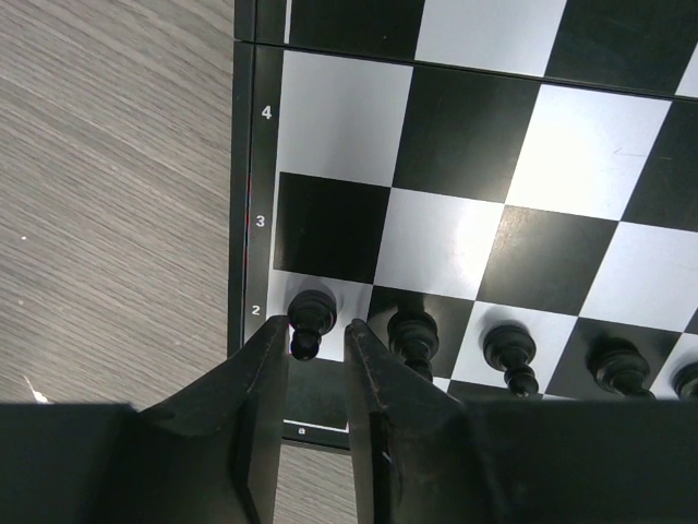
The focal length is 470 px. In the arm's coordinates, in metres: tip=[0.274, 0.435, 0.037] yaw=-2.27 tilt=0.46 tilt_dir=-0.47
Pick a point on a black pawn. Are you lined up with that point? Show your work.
Black pawn: at (313, 310)
Where the gripper would land: (312, 324)
Gap right in the picture ≈ 0.001 m
Gap up in the picture ≈ 0.005 m
Picture right, in the arm's axes = (cos(yaw), sin(yaw)) = (cos(-2.27), sin(-2.27)) = (-0.644, -0.765)
Picture up, in the arm's axes = (-sin(yaw), cos(yaw)) = (0.765, -0.644)
Move = gap right * picture right + gap up * picture up = 0.001 * (-0.644, -0.765) + 0.005 * (0.765, -0.644) = (0.003, -0.004) m
Target = tip + move = (0.274, 0.435) + (0.003, -0.004) = (0.277, 0.431) m
Distance to move = sqrt(0.003^2 + (-0.004)^2) = 0.005 m
Lined up (within 0.02 m)? 0.005 < 0.02, so yes
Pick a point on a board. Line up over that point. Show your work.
Board: at (541, 201)
Where the gripper would land: (312, 324)
Gap right in the picture ≈ 0.063 m
Gap up in the picture ≈ 0.041 m
Picture right, in the arm's axes = (cos(yaw), sin(yaw)) = (cos(-2.27), sin(-2.27)) = (-0.644, -0.765)
Picture up, in the arm's axes = (-sin(yaw), cos(yaw)) = (0.765, -0.644)
Move = gap right * picture right + gap up * picture up = 0.063 * (-0.644, -0.765) + 0.041 * (0.765, -0.644) = (-0.009, -0.075) m
Target = tip + move = (0.274, 0.435) + (-0.009, -0.075) = (0.265, 0.360) m
Distance to move = sqrt((-0.009)^2 + (-0.075)^2) = 0.076 m
Already lined up (within 0.02 m)? 0.076 >= 0.02, so no
